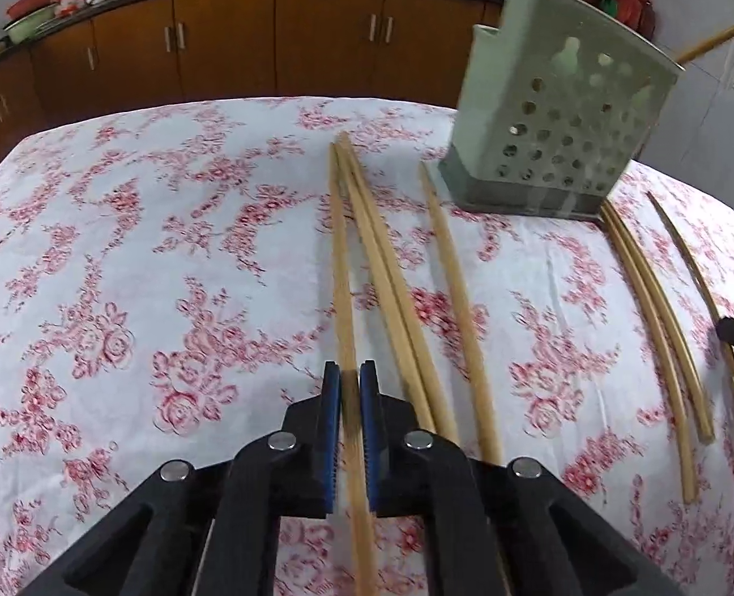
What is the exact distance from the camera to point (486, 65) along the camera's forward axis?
142 millimetres

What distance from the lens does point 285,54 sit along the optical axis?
97.6 cm

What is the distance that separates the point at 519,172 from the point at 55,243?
277 millimetres

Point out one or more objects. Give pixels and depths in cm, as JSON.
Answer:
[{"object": "tablecloth", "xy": [124, 256], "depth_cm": 14.5}]

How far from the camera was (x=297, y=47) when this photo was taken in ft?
3.152

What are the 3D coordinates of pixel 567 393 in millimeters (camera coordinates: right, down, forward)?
(88, 42, 131)

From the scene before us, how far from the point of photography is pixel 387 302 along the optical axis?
0.478 feet

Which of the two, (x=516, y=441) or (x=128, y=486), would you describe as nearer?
(x=128, y=486)

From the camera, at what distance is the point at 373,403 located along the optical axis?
0.096 metres

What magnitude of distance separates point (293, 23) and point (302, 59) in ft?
0.474

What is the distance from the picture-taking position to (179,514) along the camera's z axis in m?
0.052

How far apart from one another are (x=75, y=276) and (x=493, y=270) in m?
0.217

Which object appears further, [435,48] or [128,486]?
[435,48]

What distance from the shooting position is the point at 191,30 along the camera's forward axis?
82.2 centimetres

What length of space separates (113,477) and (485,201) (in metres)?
0.228

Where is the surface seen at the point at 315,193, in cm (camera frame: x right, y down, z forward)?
(-2.8, -5.8, 18.6)

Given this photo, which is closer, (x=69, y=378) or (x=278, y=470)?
(x=278, y=470)

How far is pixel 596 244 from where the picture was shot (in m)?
0.198
